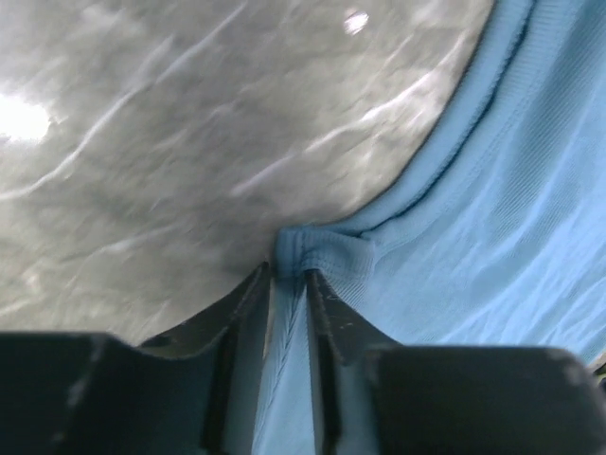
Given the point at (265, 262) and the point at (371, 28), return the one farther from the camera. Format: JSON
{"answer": "point at (265, 262)"}
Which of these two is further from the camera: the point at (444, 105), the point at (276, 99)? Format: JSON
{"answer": "point at (444, 105)"}
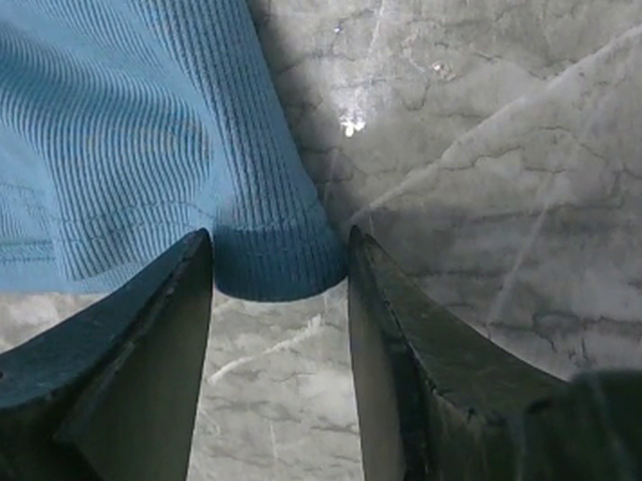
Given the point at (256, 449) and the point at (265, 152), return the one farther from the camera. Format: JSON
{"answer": "point at (256, 449)"}
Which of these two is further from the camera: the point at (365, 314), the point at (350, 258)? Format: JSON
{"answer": "point at (350, 258)"}
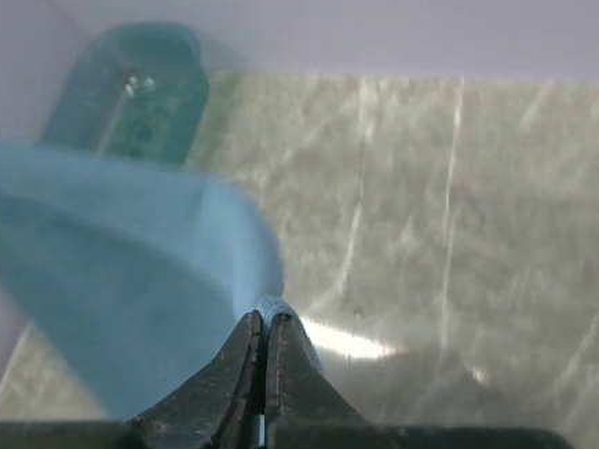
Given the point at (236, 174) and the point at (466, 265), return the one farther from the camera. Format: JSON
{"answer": "point at (236, 174)"}
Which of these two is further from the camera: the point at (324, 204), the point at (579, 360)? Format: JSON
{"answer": "point at (324, 204)"}
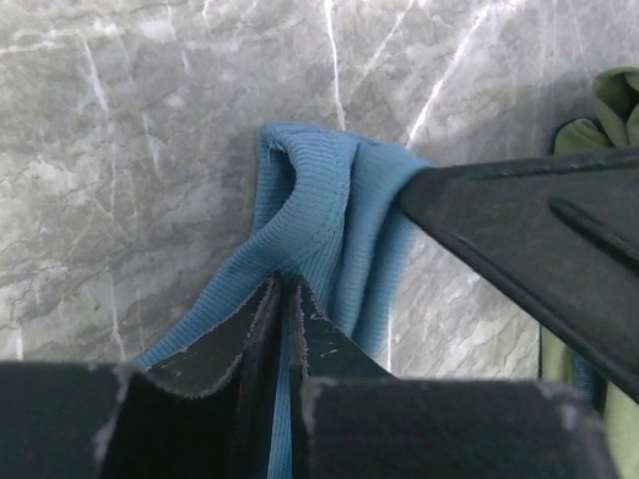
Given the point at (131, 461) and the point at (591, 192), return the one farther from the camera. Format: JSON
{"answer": "point at (591, 192)"}
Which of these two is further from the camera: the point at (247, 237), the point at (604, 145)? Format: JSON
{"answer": "point at (604, 145)"}
